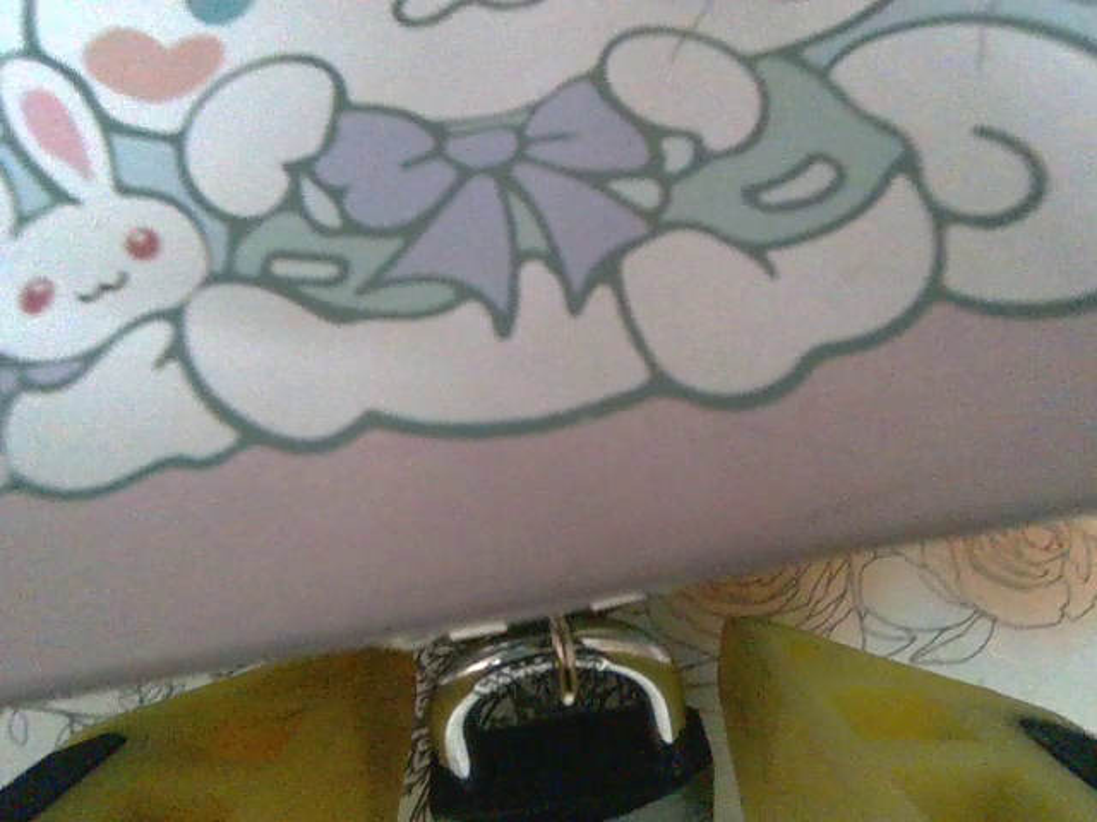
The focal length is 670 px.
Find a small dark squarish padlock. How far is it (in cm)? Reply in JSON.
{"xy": [629, 761], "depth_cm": 8.1}
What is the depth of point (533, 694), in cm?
8.1
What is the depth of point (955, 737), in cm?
6.3
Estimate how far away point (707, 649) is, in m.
0.101
